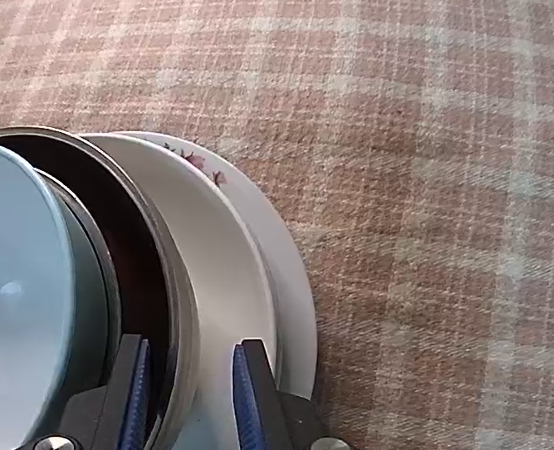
> Range to the plate at 295,313? Tell me briefly.
Depth: 20.1 cm.
> Of the two, the spot at 445,359 and the spot at 143,271, which is closest to the camera? Answer in a sentence.
The spot at 143,271 is nearer the lens.
> Measure the straight-line distance from the spot at 143,271 to the plate at 295,313. Answer in a sentence.
They're about 8.2 cm apart.
